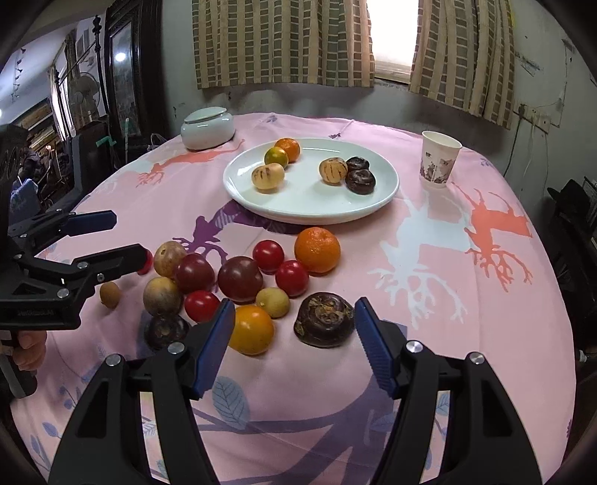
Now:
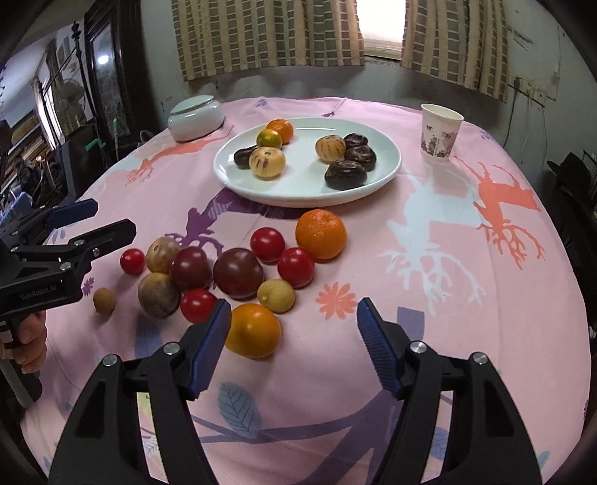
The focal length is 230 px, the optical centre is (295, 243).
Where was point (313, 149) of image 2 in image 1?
[316, 170]
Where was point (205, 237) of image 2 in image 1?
[211, 244]
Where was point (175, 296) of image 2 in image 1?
[179, 298]
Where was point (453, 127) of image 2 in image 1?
[451, 155]
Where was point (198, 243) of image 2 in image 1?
[204, 249]
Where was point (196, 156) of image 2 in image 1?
[206, 166]
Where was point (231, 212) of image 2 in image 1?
[236, 223]
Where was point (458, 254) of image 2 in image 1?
[445, 275]
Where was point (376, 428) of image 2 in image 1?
[355, 427]
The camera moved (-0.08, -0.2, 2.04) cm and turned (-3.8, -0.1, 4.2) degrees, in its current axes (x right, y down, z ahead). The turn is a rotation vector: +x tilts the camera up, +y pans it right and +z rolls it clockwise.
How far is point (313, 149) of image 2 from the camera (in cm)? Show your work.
In image 1: (316, 170)
Lens distortion: too large to triangulate
Depth ≈ 33.3 cm
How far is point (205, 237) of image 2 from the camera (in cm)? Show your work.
In image 1: (211, 244)
Lens distortion: small
Without the rotation = (211, 244) rotated by (3.8, 0.1, -4.2) degrees = (211, 235)
Disparity in x = 211 − 205 = 6 px, too small to triangulate
Depth ≈ 23.3 cm
